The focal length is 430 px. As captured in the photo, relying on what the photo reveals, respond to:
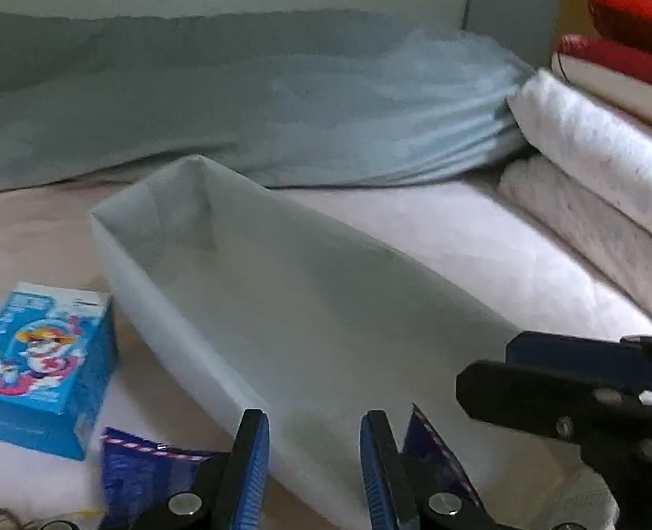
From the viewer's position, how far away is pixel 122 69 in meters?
0.516

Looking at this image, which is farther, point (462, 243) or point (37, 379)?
point (462, 243)

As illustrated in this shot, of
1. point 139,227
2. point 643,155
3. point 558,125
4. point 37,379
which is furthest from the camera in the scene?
point 558,125

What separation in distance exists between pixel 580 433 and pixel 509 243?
486 millimetres

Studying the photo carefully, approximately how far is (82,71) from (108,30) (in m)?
0.217

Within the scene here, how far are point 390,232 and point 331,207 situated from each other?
83 millimetres

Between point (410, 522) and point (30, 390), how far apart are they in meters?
0.224

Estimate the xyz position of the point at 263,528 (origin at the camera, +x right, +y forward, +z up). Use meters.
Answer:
(-0.035, 0.209, -0.150)

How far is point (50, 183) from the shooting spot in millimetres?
496

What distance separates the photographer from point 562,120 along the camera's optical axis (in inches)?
21.31

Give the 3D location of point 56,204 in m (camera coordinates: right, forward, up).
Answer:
(-0.338, 0.458, 0.085)

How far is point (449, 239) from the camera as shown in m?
0.523

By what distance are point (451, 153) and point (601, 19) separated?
379 millimetres

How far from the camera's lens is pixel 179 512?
0.072m

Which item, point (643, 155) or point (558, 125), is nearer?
point (643, 155)

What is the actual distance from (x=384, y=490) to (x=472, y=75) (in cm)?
68.1

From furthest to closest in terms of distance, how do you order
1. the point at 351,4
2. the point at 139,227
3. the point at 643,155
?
the point at 351,4, the point at 643,155, the point at 139,227

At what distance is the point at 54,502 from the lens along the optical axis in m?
0.189

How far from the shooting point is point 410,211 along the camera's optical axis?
57.1 cm

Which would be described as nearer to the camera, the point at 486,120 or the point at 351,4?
the point at 486,120

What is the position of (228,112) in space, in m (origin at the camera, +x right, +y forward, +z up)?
(-0.122, 0.511, 0.197)

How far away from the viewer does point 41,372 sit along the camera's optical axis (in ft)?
0.670

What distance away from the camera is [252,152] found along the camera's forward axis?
523mm
